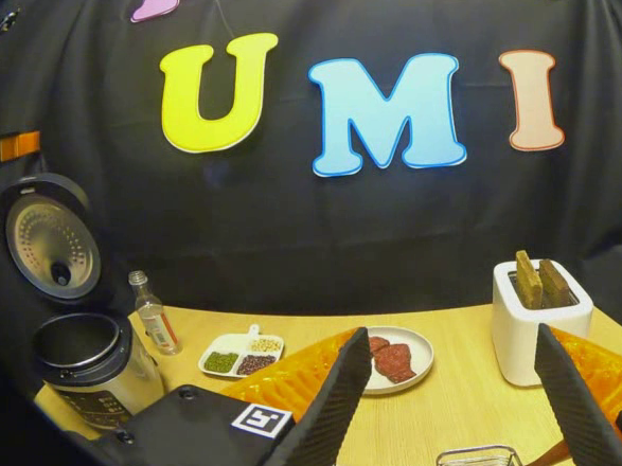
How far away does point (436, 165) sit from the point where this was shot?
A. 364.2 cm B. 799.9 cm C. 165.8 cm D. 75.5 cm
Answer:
D. 75.5 cm
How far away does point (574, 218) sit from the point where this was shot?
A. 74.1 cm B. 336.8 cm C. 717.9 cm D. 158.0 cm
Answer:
A. 74.1 cm
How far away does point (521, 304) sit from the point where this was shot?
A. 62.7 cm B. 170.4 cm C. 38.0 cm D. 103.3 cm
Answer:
C. 38.0 cm
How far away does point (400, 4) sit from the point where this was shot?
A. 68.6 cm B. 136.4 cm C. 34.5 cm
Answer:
A. 68.6 cm
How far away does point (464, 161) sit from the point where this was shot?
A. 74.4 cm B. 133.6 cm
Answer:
A. 74.4 cm
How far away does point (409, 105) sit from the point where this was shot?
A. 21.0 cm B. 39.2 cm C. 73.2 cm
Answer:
C. 73.2 cm
